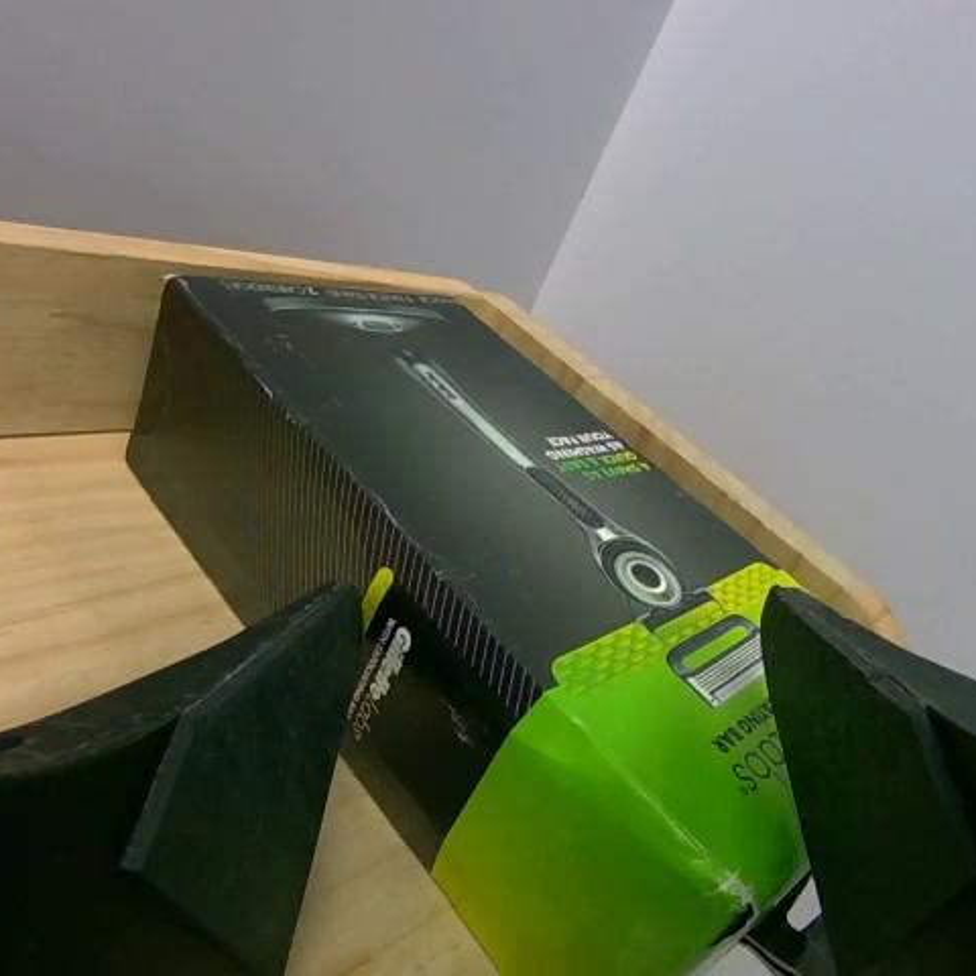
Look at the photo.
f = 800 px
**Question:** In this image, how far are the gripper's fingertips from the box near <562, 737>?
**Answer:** 30 millimeters

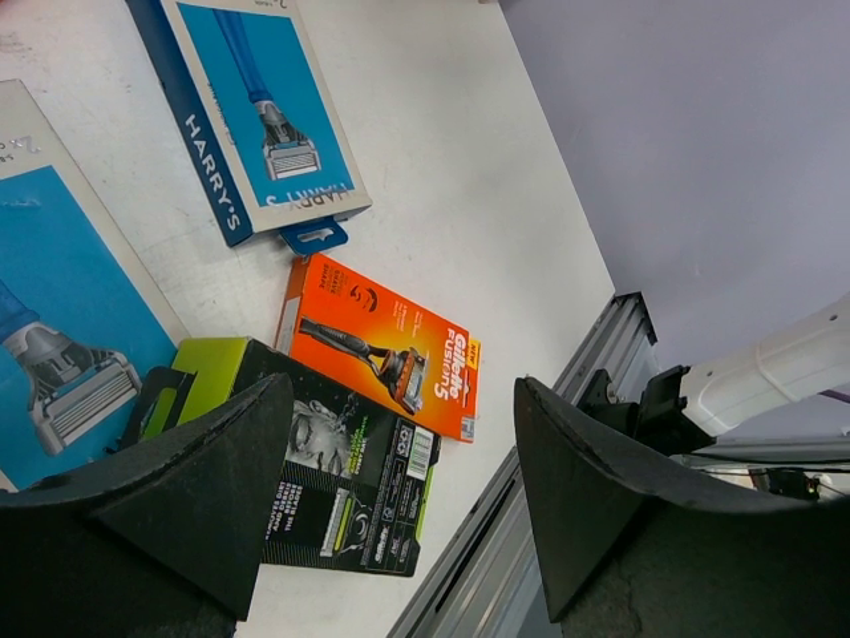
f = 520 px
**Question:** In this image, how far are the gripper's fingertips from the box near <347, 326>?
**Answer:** 231 millimeters

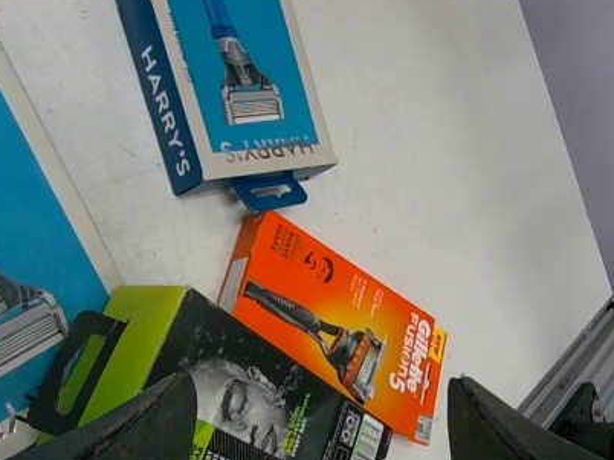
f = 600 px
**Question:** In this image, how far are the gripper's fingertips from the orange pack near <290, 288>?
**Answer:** 235 millimeters

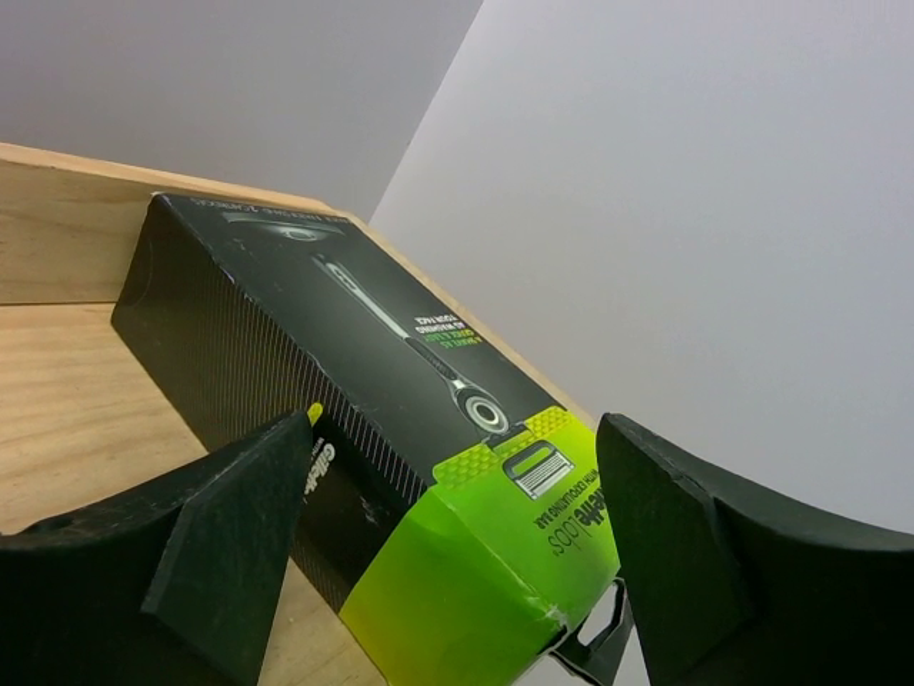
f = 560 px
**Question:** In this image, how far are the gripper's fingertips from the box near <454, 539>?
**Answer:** 33 millimeters

